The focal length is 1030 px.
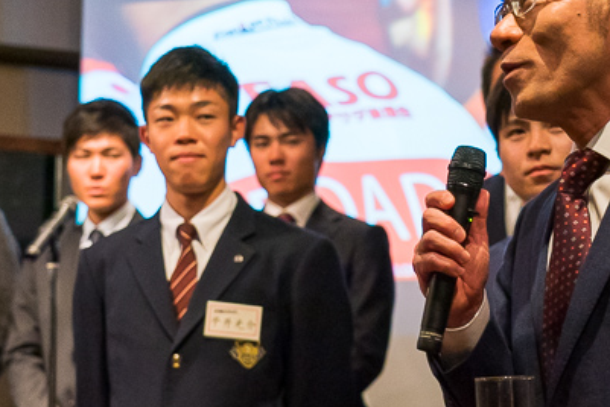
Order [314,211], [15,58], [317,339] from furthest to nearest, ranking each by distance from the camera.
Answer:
[15,58] → [314,211] → [317,339]

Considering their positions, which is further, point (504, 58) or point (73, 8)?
point (73, 8)

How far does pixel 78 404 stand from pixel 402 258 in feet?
7.50

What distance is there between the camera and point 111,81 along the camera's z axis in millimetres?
5209

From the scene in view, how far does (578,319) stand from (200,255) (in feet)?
4.28

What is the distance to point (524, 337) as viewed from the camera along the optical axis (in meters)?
1.51

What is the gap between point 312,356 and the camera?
242cm

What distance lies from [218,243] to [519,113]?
1.07 m

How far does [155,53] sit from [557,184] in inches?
150

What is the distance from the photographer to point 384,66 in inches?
191

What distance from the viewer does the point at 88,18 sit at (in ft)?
17.5

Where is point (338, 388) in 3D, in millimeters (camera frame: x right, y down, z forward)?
(80, 440, 2431)

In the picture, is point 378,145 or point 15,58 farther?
point 15,58

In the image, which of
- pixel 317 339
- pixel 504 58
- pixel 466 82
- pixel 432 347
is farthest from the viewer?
pixel 466 82

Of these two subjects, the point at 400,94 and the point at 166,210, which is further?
the point at 400,94

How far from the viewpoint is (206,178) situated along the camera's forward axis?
8.34ft

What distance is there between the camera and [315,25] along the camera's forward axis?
5.02 meters

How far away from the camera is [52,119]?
224 inches

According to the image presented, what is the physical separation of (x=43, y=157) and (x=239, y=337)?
361cm

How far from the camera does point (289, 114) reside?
139 inches

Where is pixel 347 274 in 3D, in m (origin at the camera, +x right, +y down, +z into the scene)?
(0.14, 0.23, 3.32)

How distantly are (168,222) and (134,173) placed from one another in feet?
4.28

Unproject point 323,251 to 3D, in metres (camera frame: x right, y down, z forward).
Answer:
(0.05, 0.12, 2.52)
